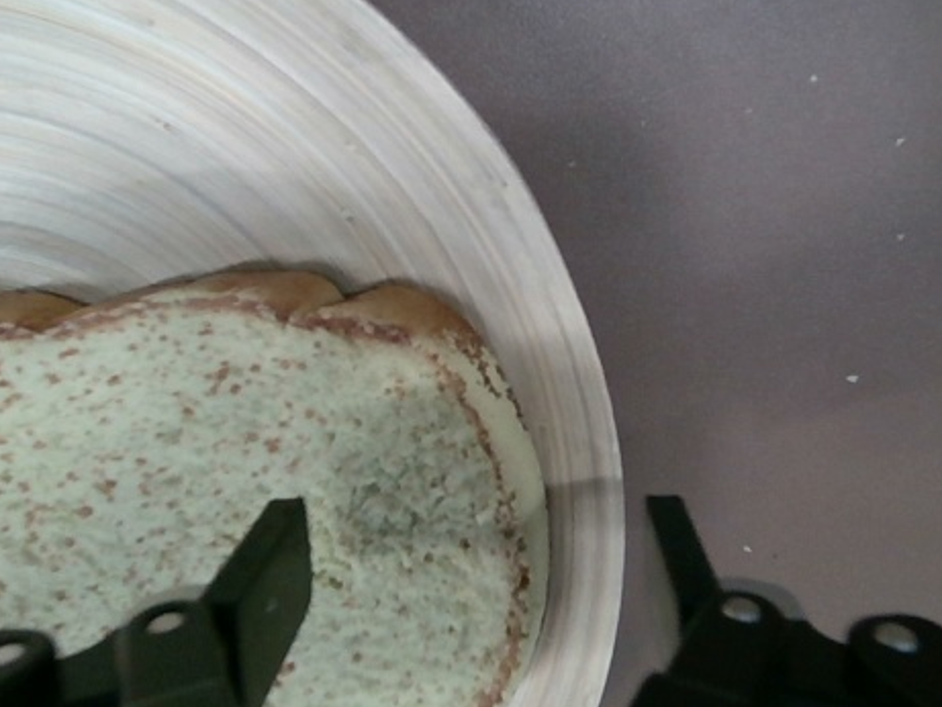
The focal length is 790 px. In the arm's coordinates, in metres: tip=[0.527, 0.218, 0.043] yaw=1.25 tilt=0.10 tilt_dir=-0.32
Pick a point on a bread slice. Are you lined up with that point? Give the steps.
Bread slice: at (95, 450)
Going straight down, the gripper lands at: (475, 528)
Error right in the image ≈ -0.084 m
Error up in the image ≈ 0.012 m
Image right, in the arm's axes = (cos(yaw), sin(yaw)) = (cos(1.25), sin(1.25)) = (0.315, 0.949)
Image up, in the arm's axes = (-sin(yaw), cos(yaw)) = (-0.949, 0.315)
Move = error right × image right + error up × image up = -0.084 × (0.315, 0.949) + 0.012 × (-0.949, 0.315) = (-0.038, -0.076) m
Goal = tip + move = (0.527, 0.218) + (-0.038, -0.076) = (0.489, 0.142) m
Length of the move = √((-0.038)² + (-0.076)²) = 0.085 m
Lined up (within 0.02 m)? 0.085 ≥ 0.02, so no
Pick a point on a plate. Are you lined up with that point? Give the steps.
Plate: at (129, 92)
Going straight down, the gripper lands at: (475, 528)
Error right in the image ≈ -0.069 m
Error up in the image ≈ 0.089 m
Image right, in the arm's axes = (cos(yaw), sin(yaw)) = (cos(1.25), sin(1.25)) = (0.315, 0.949)
Image up, in the arm's axes = (-sin(yaw), cos(yaw)) = (-0.949, 0.315)
Move = error right × image right + error up × image up = -0.069 × (0.315, 0.949) + 0.089 × (-0.949, 0.315) = (-0.106, -0.037) m
Goal = tip + move = (0.527, 0.218) + (-0.106, -0.037) = (0.421, 0.181) m
Length of the move = √((-0.106)² + (-0.037)²) = 0.112 m
Lined up (within 0.02 m)? 0.112 ≥ 0.02, so no
